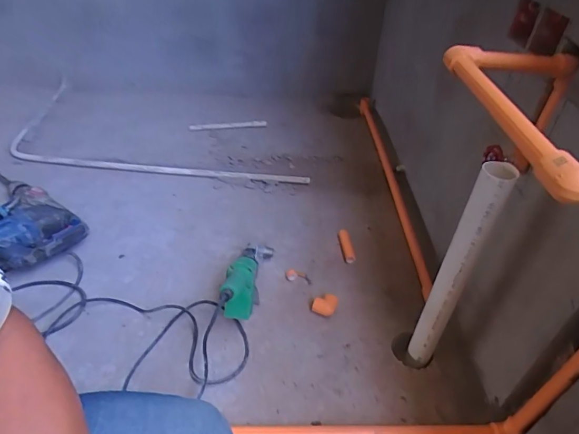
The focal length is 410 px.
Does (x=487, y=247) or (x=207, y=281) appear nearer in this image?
(x=487, y=247)

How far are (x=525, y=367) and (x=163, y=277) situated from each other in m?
0.79

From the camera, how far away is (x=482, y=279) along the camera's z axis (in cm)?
89.9

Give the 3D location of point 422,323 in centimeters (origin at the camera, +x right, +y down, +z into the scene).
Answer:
(26.6, 21.2, 82.2)

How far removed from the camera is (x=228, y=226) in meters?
1.17

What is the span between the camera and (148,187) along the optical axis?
4.211ft

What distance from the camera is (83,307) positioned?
0.92 meters

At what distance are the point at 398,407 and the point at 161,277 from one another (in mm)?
617

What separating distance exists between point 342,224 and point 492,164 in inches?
23.56

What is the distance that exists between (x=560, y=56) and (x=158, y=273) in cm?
92.8

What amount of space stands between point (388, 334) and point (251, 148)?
839mm

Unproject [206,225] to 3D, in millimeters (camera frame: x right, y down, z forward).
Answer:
(-238, 23, 1172)

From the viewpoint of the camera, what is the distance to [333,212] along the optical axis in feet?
4.01

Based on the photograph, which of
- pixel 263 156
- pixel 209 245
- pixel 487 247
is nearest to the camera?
pixel 487 247

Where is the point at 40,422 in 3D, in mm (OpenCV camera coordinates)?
(-205, 169, 339)

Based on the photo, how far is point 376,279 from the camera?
1.04 meters

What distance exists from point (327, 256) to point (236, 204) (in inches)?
13.25

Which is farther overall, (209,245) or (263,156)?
(263,156)

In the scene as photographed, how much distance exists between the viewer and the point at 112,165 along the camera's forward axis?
4.423 feet

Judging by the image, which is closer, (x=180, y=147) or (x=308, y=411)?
(x=308, y=411)

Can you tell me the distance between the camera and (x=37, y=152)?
4.473 ft

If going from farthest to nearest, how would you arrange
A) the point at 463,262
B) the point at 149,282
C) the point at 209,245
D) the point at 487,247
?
the point at 209,245 → the point at 149,282 → the point at 487,247 → the point at 463,262

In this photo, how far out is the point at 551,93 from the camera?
658mm
